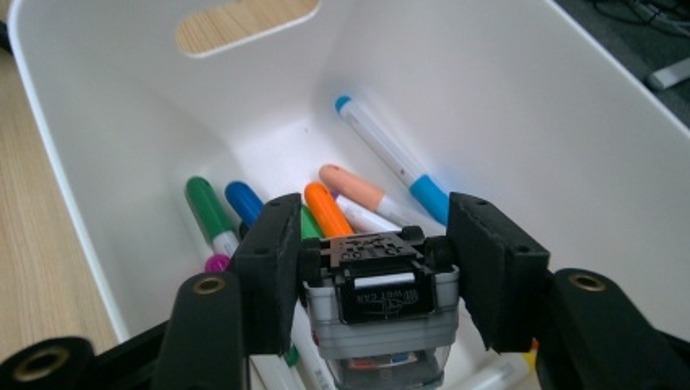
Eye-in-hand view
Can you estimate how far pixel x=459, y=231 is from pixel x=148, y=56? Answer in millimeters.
I'd say 161 millimeters.
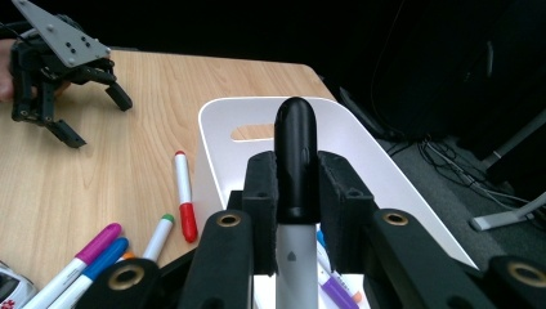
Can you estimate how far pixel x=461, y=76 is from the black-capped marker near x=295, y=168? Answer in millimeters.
I'd say 1605 millimeters.
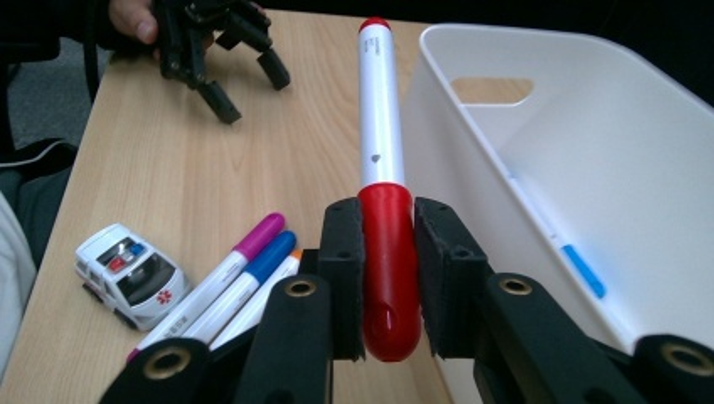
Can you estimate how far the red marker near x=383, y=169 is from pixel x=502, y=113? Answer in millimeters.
I'd say 243 millimeters.
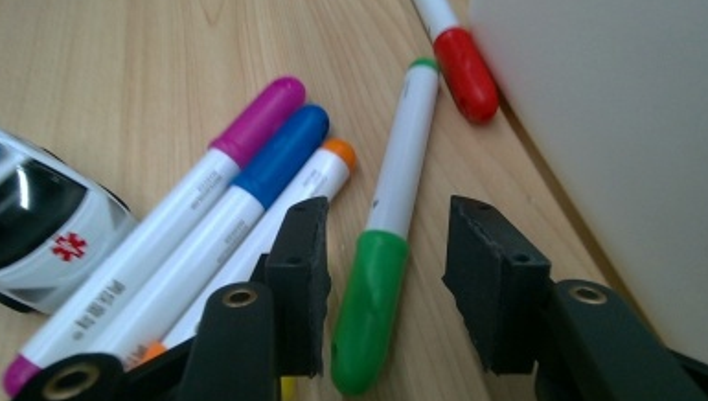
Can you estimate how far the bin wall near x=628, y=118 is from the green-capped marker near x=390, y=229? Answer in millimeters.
I'd say 73 millimeters.
